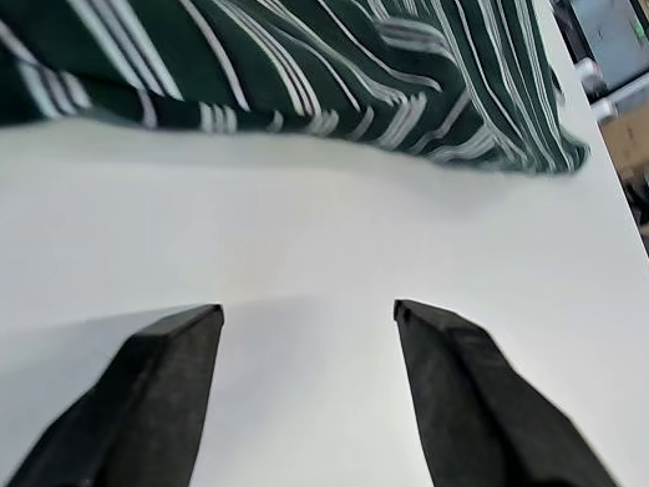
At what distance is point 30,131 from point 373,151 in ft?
0.41

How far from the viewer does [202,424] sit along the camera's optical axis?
84mm

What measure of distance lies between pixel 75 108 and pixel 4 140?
17 mm

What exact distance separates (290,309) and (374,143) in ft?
0.30

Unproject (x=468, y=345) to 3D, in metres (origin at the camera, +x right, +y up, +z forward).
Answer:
(0.026, -0.018, 0.067)

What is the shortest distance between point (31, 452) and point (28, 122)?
0.250 feet

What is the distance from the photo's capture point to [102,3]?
9.2 centimetres

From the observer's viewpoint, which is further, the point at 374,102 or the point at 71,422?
the point at 374,102

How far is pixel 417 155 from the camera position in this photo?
19.2 centimetres

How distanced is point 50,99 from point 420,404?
0.11 metres

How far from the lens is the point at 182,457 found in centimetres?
7.3

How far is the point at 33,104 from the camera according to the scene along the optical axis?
89 millimetres

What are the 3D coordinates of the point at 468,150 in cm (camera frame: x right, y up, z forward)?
(7.8, 5.0, 20.8)

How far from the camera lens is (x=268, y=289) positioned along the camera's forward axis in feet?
0.38

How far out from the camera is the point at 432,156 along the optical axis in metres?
0.20

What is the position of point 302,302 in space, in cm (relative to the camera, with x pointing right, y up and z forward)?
(-0.7, -1.9, 12.1)

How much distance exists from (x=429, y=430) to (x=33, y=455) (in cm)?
7.0

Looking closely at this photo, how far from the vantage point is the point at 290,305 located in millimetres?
118

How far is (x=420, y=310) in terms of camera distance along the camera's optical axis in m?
0.09
